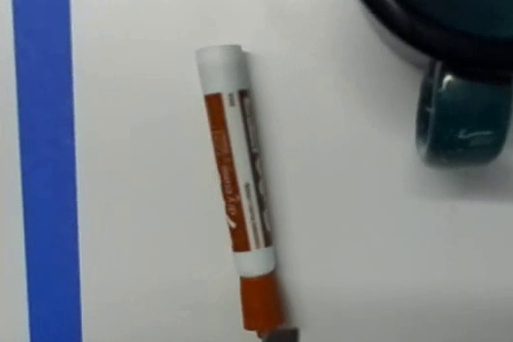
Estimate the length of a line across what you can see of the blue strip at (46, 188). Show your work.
Real span ≈ 2.3 cm
Edge pixels: (22, 189), (75, 187)
Span in the image = √((75 - 22)² + (189 - 187)²) = 53 px
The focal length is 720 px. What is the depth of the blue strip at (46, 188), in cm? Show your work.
Depth = focal length · real span / span in the image = 720 · 2.3 / 53 = 31.2 cm
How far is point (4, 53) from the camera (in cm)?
29.5
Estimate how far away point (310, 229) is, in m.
0.309
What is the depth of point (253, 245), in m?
0.299
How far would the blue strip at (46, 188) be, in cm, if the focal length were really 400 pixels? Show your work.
Depth = focal length · real span / span in the image = 400 · 2.3 / 53 = 17.4 cm
